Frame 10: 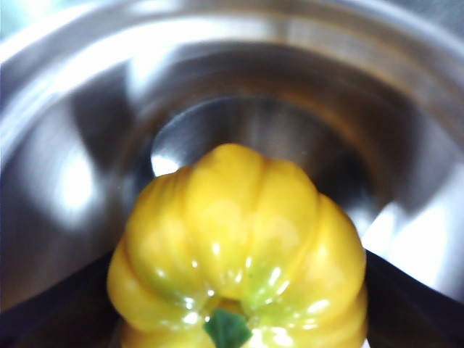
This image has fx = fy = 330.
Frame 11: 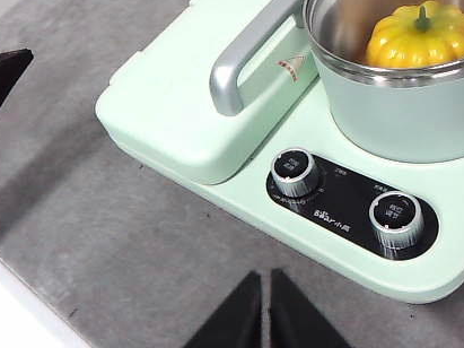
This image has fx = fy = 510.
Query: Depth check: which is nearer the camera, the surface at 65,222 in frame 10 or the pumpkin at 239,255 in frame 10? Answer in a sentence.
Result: The pumpkin at 239,255 in frame 10 is nearer.
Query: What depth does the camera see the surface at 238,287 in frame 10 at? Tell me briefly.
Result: 0.074 m or so.
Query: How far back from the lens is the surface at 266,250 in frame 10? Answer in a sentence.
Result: I'd estimate 0.075 m.
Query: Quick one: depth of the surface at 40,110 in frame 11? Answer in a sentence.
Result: It's about 0.663 m away.
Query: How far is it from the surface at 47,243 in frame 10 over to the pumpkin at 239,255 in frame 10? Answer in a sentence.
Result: That's roughly 0.082 m.
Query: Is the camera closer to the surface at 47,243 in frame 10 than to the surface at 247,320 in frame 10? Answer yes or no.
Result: No
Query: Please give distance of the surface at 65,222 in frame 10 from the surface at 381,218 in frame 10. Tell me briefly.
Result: Roughly 0.122 m in a straight line.
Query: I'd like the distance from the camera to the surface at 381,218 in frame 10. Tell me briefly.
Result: Roughly 0.129 m.
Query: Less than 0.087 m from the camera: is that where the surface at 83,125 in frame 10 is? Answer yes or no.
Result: No
